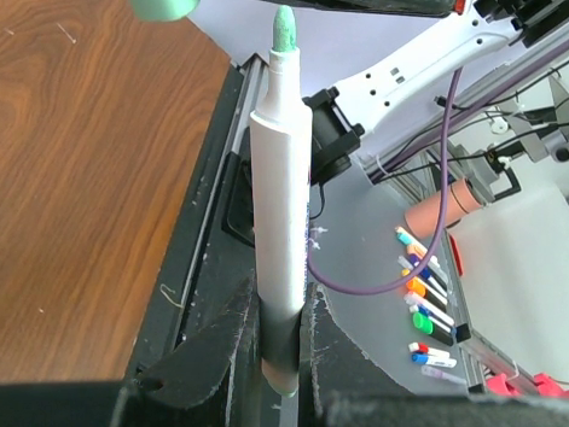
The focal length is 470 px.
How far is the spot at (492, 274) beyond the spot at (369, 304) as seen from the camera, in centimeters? 212.0
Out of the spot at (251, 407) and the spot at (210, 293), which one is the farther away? spot at (210, 293)
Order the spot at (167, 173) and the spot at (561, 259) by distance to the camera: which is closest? spot at (167, 173)
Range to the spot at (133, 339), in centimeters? 36.1
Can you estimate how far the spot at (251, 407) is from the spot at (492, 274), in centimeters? 294.9
